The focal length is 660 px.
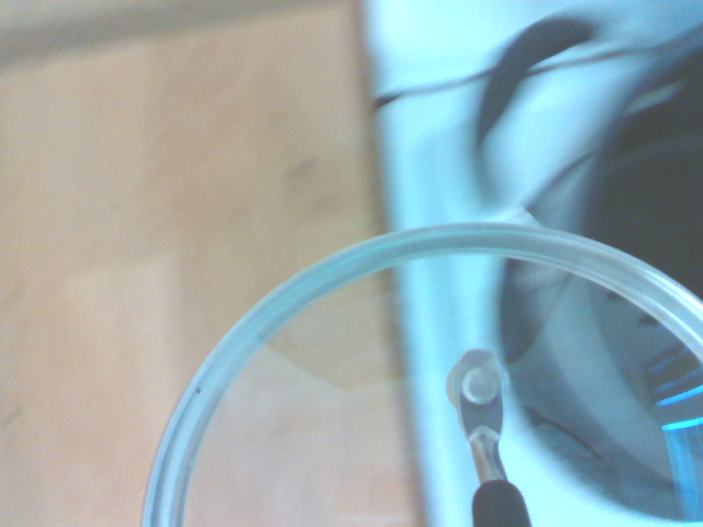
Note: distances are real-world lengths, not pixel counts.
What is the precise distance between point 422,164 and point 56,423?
8.25 inches

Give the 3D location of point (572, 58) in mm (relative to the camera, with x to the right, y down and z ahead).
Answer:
(109, -98, 333)

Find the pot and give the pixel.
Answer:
[647,284]

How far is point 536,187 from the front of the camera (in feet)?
1.057

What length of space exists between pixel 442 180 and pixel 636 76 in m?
0.109

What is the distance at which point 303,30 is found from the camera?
1.093ft

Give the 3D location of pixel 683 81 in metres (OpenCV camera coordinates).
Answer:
(0.161, -0.086, 0.328)

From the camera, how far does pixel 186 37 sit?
1.095ft

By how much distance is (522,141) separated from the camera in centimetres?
32.6

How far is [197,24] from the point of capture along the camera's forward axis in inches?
13.17

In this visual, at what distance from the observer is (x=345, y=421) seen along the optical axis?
0.309 meters

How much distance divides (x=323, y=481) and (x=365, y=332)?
7.0 cm

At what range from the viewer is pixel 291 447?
0.307m

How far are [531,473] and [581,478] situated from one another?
0.023m

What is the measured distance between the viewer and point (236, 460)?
307mm
